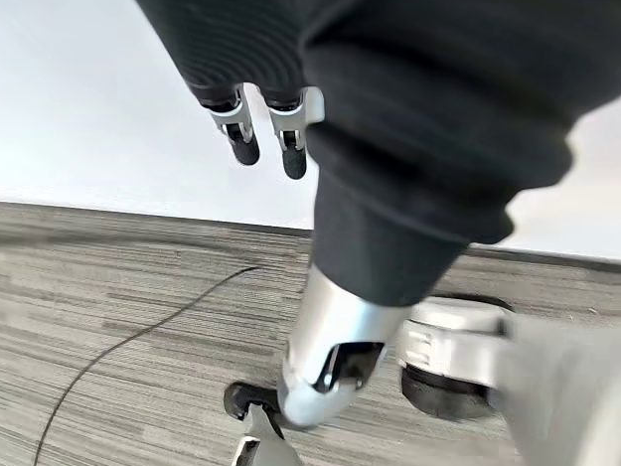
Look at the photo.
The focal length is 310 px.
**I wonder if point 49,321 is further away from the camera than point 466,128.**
Yes

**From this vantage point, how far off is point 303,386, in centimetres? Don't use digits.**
Eleven centimetres

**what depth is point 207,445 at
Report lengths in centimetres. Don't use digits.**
Sixty-one centimetres

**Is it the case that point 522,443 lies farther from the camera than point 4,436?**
No

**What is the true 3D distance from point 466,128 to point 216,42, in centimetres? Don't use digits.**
Five centimetres

